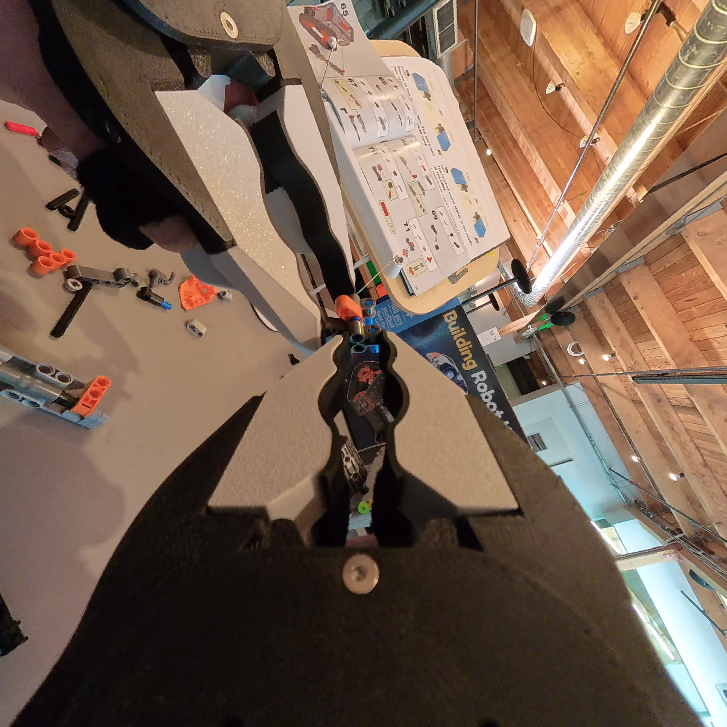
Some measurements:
Between the open instruction booklet near x=413, y=165 and the grey sub-assembly near x=59, y=397, the greater distance from the camera belongs to the open instruction booklet.
Between the orange sleeve near x=346, y=309 and the spot at x=466, y=418, the greater distance from the camera belongs to the orange sleeve near x=346, y=309.
Between the spot at x=91, y=338 and the spot at x=288, y=109, the greater distance from the camera belongs to the spot at x=91, y=338.
Between the spot at x=724, y=566 and the spot at x=708, y=373, the greater distance from the camera belongs to the spot at x=724, y=566.
The camera sees the spot at x=484, y=40 at a depth of 4445 mm.
The spot at x=676, y=601 sits 4663 mm from the camera.
The distance separating the grey sub-assembly near x=59, y=397 and the orange sleeve near x=346, y=309 is roughly 148 mm.
